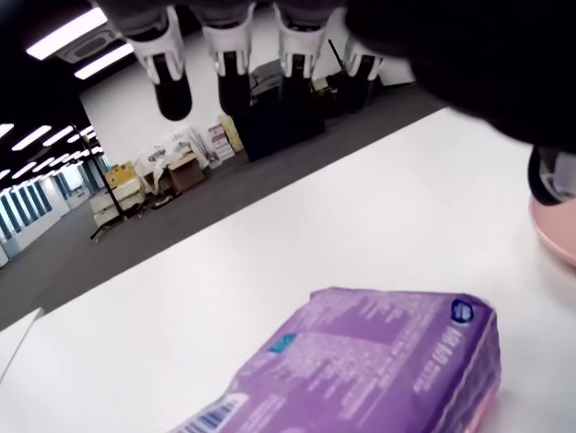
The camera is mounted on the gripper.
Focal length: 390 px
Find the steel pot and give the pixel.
Not in view

Give the pixel coordinates of the pack.
<362, 366>

